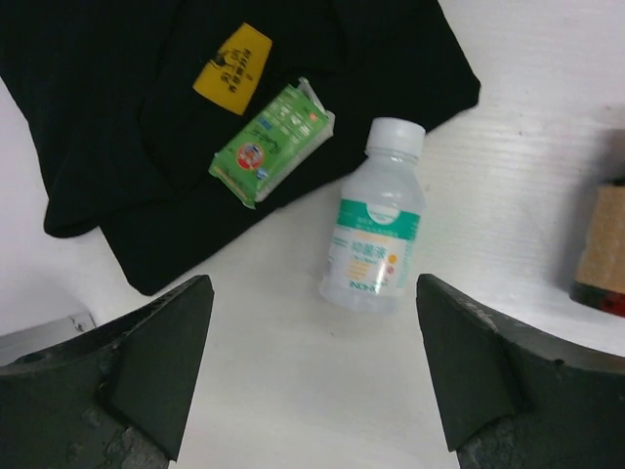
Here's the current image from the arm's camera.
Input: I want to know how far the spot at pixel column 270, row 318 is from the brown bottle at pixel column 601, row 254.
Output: 7.3 inches
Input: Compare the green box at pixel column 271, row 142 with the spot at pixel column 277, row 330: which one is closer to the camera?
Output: the green box at pixel column 271, row 142
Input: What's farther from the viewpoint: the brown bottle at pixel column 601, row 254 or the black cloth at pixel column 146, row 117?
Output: the black cloth
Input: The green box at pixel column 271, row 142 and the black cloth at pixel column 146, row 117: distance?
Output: 3.2 inches
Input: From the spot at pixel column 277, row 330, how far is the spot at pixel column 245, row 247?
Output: 2.3 inches
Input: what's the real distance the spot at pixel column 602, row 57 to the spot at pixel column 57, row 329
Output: 14.4 inches
